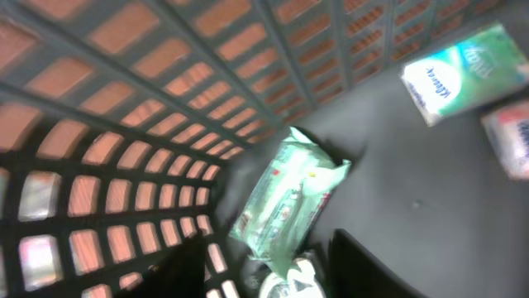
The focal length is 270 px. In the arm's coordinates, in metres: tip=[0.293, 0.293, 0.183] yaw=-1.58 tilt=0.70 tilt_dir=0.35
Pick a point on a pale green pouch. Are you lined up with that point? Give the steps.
Pale green pouch: pixel (302, 176)
Going straight down, the gripper lands at: (311, 220)
Offset right in the picture: about -0.004 m
Offset up in the picture: about 0.036 m
Picture right, in the arm's axes = (cos(yaw), sin(yaw)) = (cos(-1.58), sin(-1.58)) = (-0.009, -1.000)
Picture up, in the arm's axes = (-sin(yaw), cos(yaw)) = (1.000, -0.009)
Move = offset right * picture right + offset up * picture up = -0.004 * (-0.009, -1.000) + 0.036 * (1.000, -0.009) = (0.036, 0.004) m
Target = tip + move = (0.293, 0.293) + (0.036, 0.004) = (0.329, 0.297) m
Length of the move = sqrt(0.036^2 + 0.004^2) = 0.036 m
Lined up (within 0.02 m)? 0.036 >= 0.02, so no
